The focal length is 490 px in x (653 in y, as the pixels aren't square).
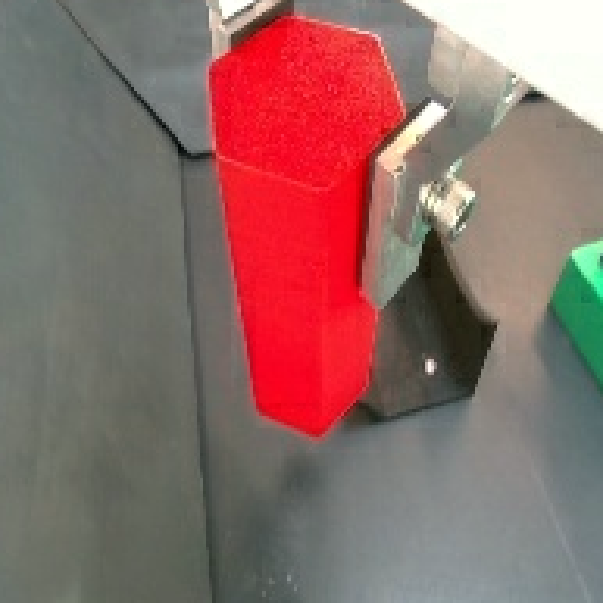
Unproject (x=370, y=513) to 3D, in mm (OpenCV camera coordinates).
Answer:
(51, 117, 359)

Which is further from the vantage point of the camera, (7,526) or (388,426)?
(388,426)

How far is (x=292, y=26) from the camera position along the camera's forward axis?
137 millimetres

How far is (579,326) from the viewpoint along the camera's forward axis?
0.417 meters

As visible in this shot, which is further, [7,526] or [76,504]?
[76,504]

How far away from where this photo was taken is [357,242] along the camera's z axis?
127 millimetres

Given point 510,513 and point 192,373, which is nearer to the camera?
point 510,513

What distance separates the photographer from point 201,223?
513 mm

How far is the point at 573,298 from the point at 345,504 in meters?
0.238

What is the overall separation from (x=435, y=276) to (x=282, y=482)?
0.187 metres

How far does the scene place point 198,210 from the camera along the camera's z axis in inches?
20.53

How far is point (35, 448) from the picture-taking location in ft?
0.941

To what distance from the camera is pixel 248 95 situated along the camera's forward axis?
12.3cm

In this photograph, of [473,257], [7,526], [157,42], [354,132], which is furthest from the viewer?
[157,42]

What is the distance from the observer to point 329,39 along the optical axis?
13.4 cm

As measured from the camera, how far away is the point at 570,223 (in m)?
0.497

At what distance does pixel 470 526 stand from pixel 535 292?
192 millimetres

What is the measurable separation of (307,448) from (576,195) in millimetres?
360

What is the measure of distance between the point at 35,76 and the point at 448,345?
1.363ft

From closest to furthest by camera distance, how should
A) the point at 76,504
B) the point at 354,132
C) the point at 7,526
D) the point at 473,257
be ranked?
the point at 354,132
the point at 7,526
the point at 76,504
the point at 473,257

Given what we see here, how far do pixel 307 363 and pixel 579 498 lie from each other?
0.307 m

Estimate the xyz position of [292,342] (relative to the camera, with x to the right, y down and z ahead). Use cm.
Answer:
(-0.3, 0.9, 14.8)

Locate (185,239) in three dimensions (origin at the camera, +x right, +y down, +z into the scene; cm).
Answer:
(-11.9, -4.8, 50.2)
